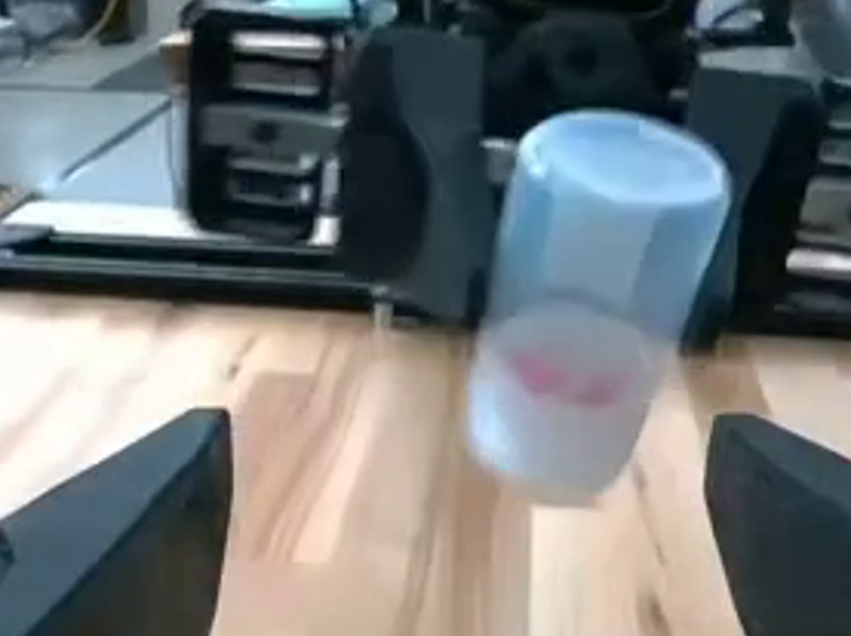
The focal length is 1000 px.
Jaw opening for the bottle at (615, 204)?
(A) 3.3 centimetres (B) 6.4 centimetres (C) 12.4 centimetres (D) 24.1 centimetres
(A)
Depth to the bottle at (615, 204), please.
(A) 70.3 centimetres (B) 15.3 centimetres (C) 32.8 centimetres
(B)
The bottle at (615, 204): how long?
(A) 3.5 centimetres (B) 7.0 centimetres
(B)
